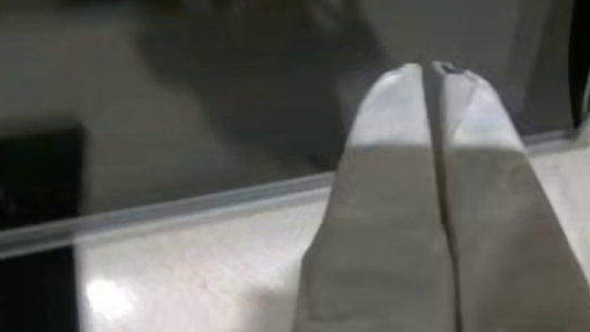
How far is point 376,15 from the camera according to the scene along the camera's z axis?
0.289 m

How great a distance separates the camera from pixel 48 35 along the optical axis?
10.64 inches

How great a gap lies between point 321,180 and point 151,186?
9.7 cm

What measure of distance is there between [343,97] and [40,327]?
220 millimetres

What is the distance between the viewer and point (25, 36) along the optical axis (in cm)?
26.8

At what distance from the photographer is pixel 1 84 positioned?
294 millimetres

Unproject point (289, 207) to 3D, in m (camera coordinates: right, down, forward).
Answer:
(-0.002, 0.024, 0.428)

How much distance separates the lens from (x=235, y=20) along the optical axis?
0.913 feet

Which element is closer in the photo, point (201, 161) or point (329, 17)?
point (329, 17)

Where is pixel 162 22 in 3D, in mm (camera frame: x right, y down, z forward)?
(-50, -55, 273)

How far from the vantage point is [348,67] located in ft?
1.050

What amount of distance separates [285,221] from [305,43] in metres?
0.152

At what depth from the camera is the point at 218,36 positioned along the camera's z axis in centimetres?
28.6

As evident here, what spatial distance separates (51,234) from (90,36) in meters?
0.190

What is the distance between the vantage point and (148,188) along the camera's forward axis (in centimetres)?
40.3

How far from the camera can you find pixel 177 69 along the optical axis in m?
0.303

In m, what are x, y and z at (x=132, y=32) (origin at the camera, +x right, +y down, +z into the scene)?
(-0.062, -0.052, 0.276)

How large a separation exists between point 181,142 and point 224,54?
78 mm

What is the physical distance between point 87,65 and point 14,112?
0.047 metres

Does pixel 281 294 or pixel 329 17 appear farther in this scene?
pixel 281 294
